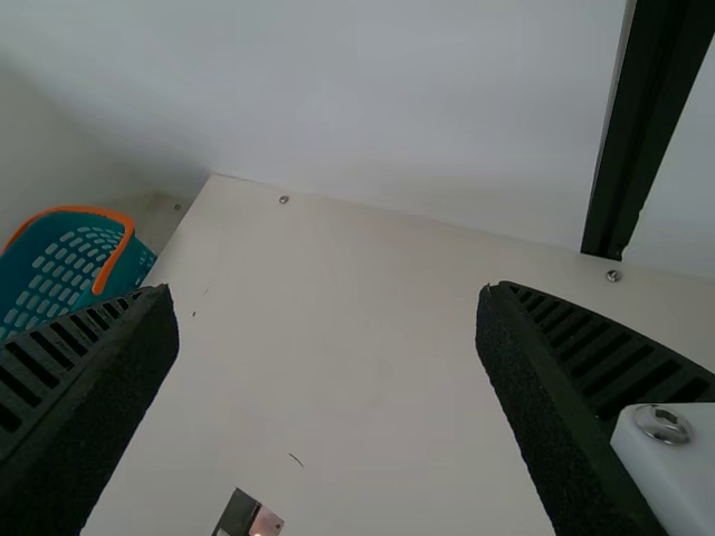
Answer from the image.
(1) Is the camera closer to pixel x=470, y=218 than to pixel x=5, y=180?
1. Yes
2. No
Solution: 1
(2) Is pixel x=349, y=415 more distant from the camera than 33cm?
1. Yes
2. No
Solution: 1
(3) For this image, is pixel x=163, y=257 less than 50cm away from the camera?
1. No
2. Yes
Solution: 1
(4) Distance from pixel x=418, y=450 to pixel x=470, y=218?
1. 14.7cm
2. 25.9cm
Solution: 2
(5) What's the depth of pixel x=582, y=267 in this frame?
1. 46.4cm
2. 22.0cm
Solution: 1
(6) Find the distance between pixel x=5, y=180 and pixel x=163, y=257.
1. 30.7cm
2. 63.6cm
3. 44.2cm
4. 91.7cm
Solution: 1
